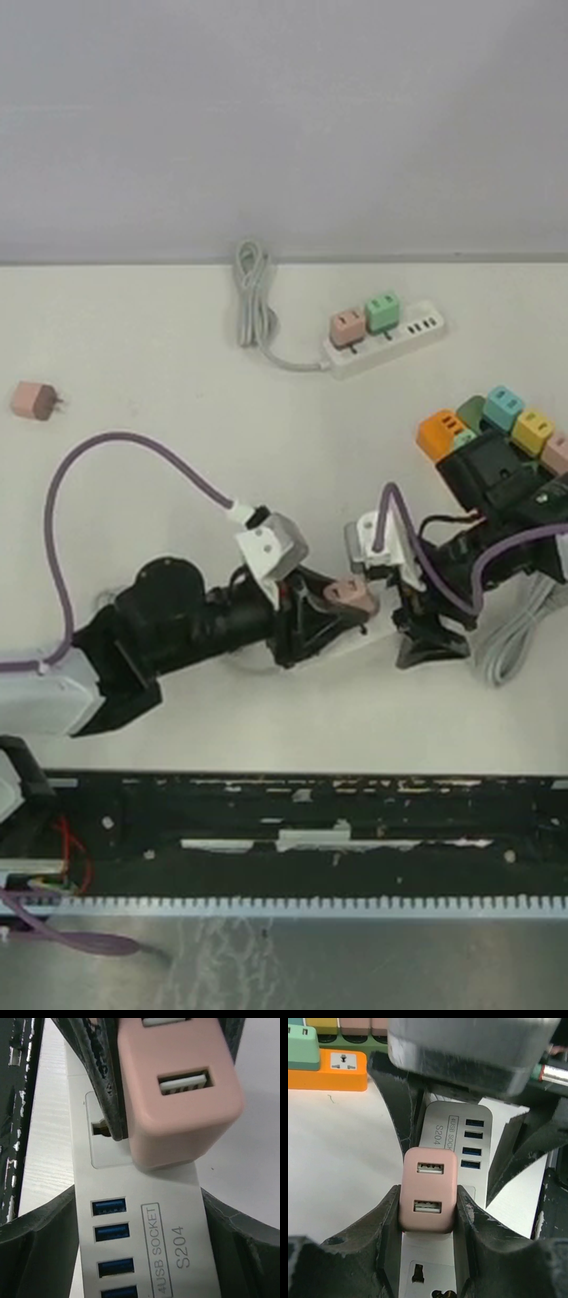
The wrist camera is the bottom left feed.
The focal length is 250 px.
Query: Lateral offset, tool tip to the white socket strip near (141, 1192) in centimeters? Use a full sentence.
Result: Seen from the wrist camera, the white socket strip near (141, 1192) is offset from the fingertips by 0.4cm to the right.
